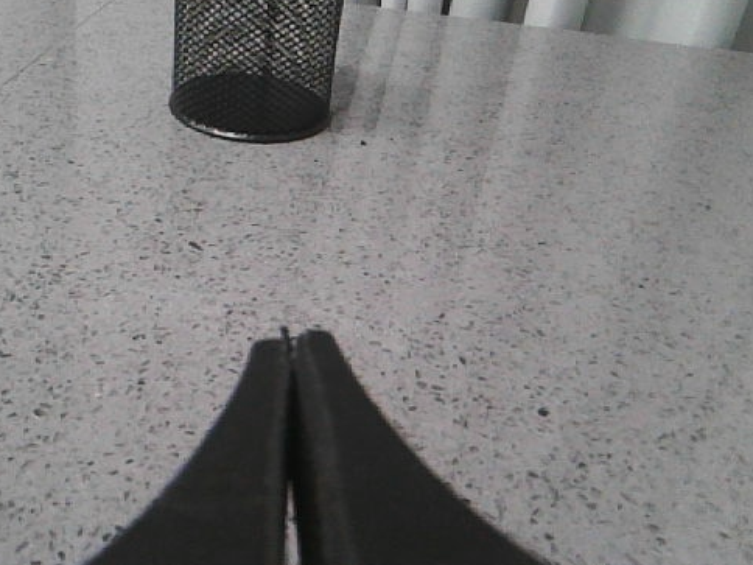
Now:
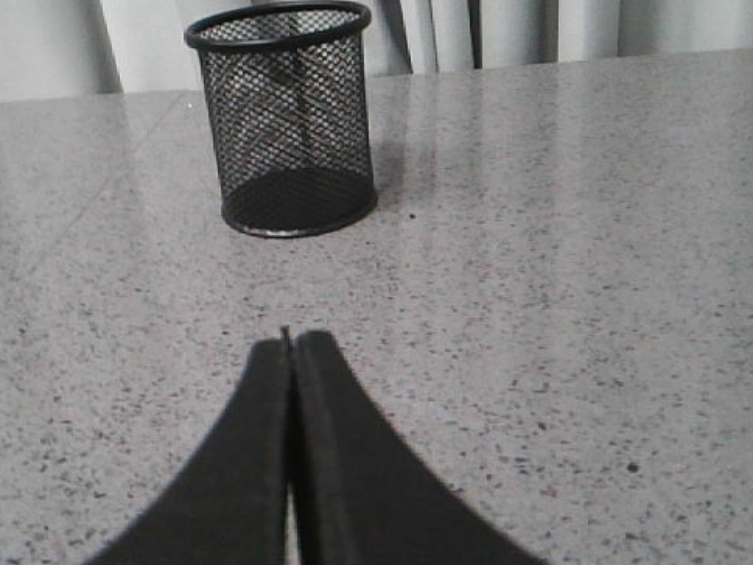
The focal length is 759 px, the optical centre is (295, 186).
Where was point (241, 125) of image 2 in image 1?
[205, 16]
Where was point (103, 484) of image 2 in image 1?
[10, 345]
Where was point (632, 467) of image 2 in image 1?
[542, 412]
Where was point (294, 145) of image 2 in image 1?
[256, 50]
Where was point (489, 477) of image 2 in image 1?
[405, 398]
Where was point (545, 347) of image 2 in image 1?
[475, 288]
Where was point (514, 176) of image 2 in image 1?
[467, 124]
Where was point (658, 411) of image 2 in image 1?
[574, 365]
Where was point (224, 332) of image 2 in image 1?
[157, 219]
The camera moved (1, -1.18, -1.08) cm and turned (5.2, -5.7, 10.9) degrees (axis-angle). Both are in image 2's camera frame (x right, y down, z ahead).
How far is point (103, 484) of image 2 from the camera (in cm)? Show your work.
In image 1: (10, 345)
Lens distortion: small
With the camera's turn undone = (10, 345) rotated by (-5.2, 5.7, -10.9) degrees = (128, 457)
Parallax in y = 457 − 484 = -27 px
Pixels from centre = 457 − 186 = 271 px
Depth = (focal length × move down − pixels from centre × move ahead) / parallax = (759 × (-1.18) − 271 × (-1.08)) / (-27) = (-895.62 − (-292.68)) / (-27) = -602.94 / (-27) = 22.3 cm
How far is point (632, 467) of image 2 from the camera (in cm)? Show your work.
In image 1: (542, 412)
Lens distortion: small
With the camera's turn undone = (542, 412) rotated by (-5.2, 5.7, -10.9) degrees = (686, 438)
Parallax in x = 686 − 632 = 54 px
Pixels from centre = 686 − 295 = 391 px
Depth = (focal length × move right − pixels from centre × move ahead) / parallax = (759 × 1 − 391 × (-1.08)) / 54 = (759 − (-422.28)) / 54 = 1181.28 / 54 = 21.9 cm
